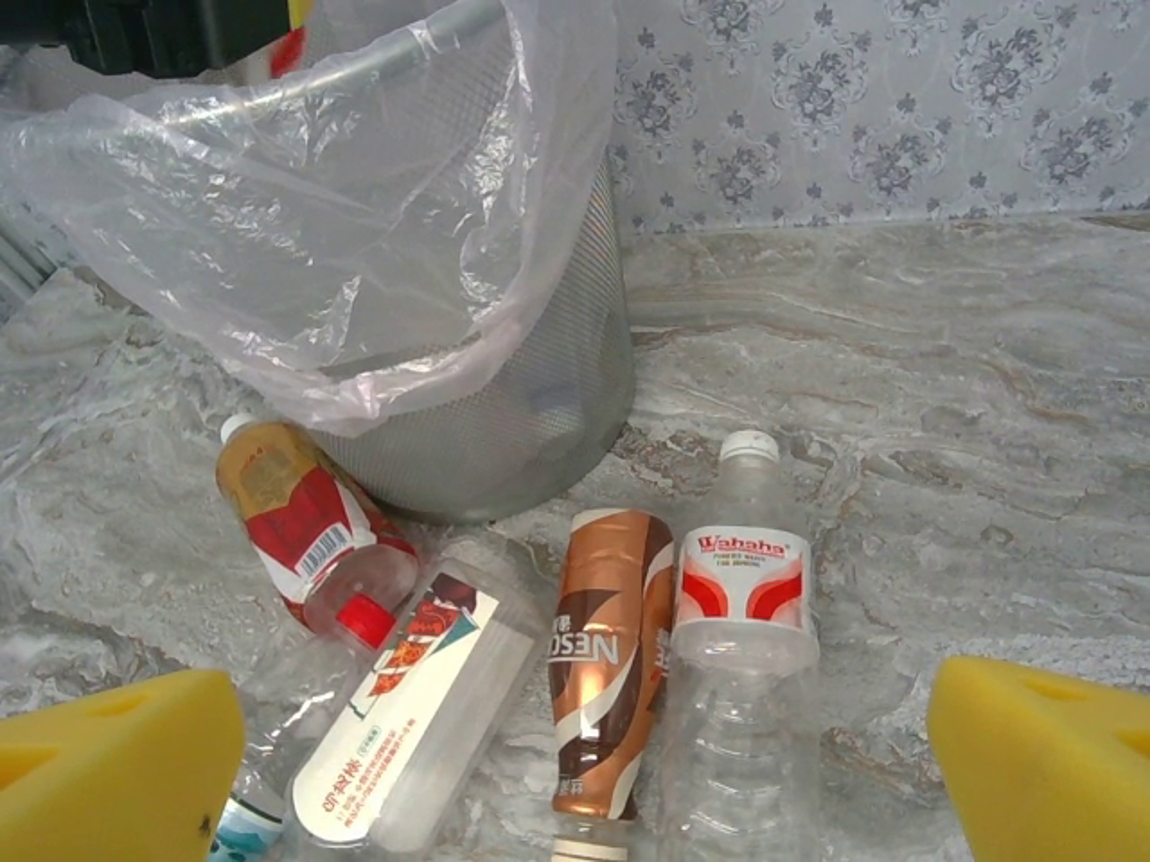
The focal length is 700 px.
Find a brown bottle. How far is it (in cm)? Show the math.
Location: (617, 593)
Opposite edges: (551, 681), (660, 693)
Apparent size = sqrt((660 - 551)**2 + (693 - 681)**2) = 110 px
Actual size ~ 4.9 cm
Depth = focal length * actual size / apparent size = 700 * 4.9 / 110 = 31.2 cm
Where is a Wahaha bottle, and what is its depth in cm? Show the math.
Location: (741, 744)
Opposite edges: (672, 646), (816, 646)
Apparent size = 816 - 672 = 144 px
Actual size ~ 6.2 cm
Depth = focal length * actual size / apparent size = 700 * 6.2 / 144 = 30.1 cm
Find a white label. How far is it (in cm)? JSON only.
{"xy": [342, 789], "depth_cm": 28.9}
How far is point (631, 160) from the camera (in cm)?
55.6
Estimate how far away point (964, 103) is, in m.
0.475
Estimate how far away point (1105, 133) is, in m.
0.474
